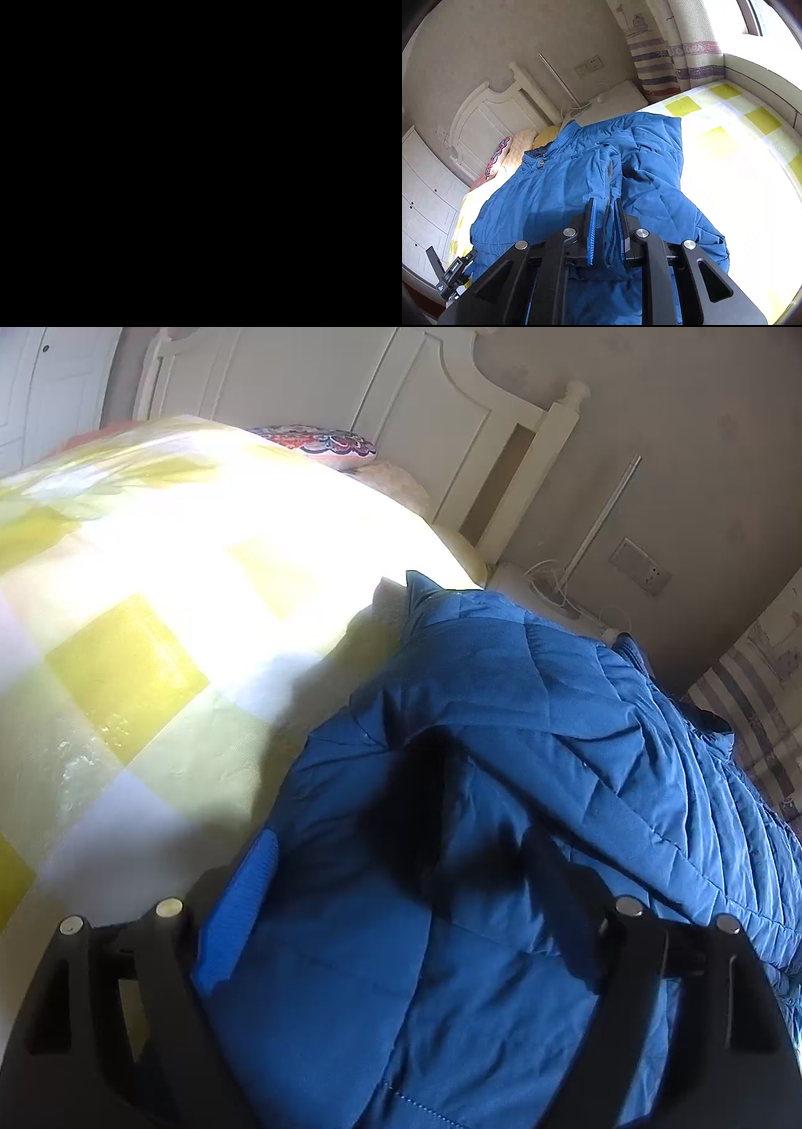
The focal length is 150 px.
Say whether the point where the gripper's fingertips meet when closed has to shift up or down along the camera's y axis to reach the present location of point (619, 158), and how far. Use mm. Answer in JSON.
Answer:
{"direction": "up", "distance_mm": 44}

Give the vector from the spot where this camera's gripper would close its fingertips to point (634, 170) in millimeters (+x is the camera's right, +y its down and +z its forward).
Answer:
(31, -31, 29)

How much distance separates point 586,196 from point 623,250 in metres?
0.082

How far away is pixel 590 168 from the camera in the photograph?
16.8 centimetres

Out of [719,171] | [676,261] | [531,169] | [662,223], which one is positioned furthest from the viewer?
[531,169]

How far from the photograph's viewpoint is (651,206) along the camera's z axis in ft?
0.416

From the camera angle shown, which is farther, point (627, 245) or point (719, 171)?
point (719, 171)

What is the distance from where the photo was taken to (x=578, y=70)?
823mm

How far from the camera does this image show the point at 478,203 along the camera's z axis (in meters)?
0.425

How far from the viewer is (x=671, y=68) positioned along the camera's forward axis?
510mm

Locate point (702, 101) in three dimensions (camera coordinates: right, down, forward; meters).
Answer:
(0.187, -0.122, 0.230)

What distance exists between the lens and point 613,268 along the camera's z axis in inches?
4.26

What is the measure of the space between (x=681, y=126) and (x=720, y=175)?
0.096 metres

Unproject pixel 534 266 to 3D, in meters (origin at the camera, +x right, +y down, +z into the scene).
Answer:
(-0.035, 0.052, 0.061)

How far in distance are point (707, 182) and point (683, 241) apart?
113 millimetres

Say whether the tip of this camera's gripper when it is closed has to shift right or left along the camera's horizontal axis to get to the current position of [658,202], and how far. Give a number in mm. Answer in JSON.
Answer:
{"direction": "right", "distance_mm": 47}

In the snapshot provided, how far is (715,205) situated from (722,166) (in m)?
0.053

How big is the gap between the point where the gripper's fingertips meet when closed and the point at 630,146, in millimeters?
90

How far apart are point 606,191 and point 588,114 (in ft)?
2.400

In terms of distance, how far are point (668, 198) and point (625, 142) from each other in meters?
0.097

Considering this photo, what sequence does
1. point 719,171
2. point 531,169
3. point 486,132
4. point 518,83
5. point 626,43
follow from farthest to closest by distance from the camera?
point 486,132, point 518,83, point 626,43, point 531,169, point 719,171

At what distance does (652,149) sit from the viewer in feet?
0.551

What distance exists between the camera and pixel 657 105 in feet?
0.947

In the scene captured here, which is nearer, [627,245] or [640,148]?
[627,245]

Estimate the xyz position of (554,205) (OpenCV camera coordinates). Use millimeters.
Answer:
(-55, 44, 163)

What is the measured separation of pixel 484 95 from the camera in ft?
2.661
